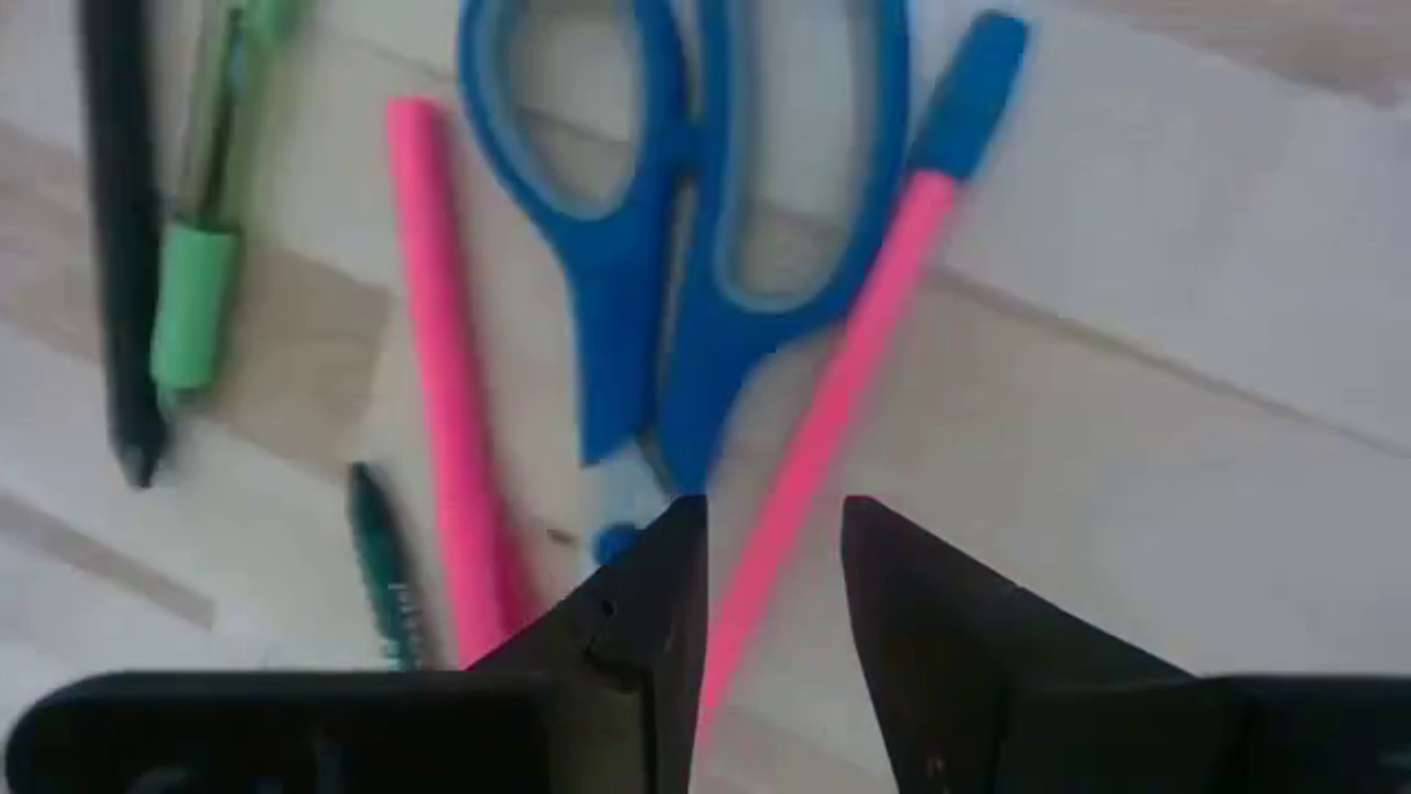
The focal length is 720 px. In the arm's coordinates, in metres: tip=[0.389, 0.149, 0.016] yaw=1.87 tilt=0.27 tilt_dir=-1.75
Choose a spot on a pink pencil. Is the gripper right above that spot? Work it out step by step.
Pink pencil: pixel (827, 420)
Where the gripper would land: (794, 479)
Error right in the image ≈ 0.006 m
Error up in the image ≈ 0.012 m
Image right, in the arm's axes = (cos(yaw), sin(yaw)) = (cos(1.87), sin(1.87)) = (-0.295, 0.956)
Image up, in the arm's axes = (-sin(yaw), cos(yaw)) = (-0.956, -0.295)
Move = error right * image right + error up * image up = 0.006 * (-0.295, 0.956) + 0.012 * (-0.956, -0.295) = (-0.013, 0.002) m
Target = tip + move = (0.389, 0.149) + (-0.013, 0.002) = (0.376, 0.151) m
Length of the move = sqrt((-0.013)^2 + 0.002^2) = 0.013 m
Lined up (within 0.02 m)? 0.013 < 0.02, so yes
